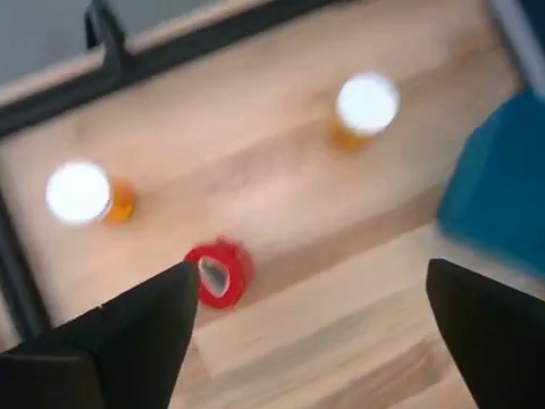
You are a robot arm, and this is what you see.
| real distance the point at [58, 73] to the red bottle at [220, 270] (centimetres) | 25.0 |
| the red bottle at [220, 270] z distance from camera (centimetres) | 23.0 |
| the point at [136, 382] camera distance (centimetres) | 7.0 |
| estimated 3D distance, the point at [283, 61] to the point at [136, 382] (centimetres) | 32.5 |
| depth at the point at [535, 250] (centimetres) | 33.0 |
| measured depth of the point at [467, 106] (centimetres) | 34.4 |
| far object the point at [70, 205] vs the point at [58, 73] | point at [58, 73] |
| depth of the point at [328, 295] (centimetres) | 32.4 |
